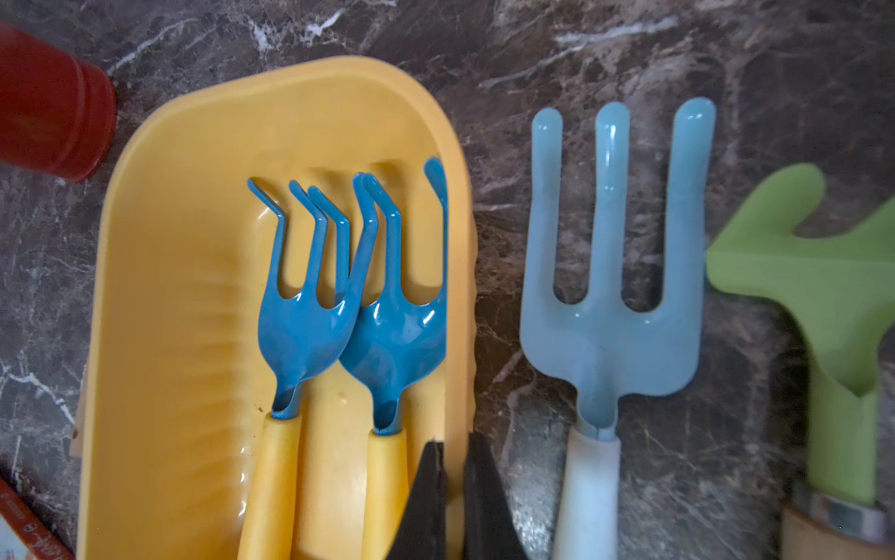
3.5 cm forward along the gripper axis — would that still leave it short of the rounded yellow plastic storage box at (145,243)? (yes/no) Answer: yes
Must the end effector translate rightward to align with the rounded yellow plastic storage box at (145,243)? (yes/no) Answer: no
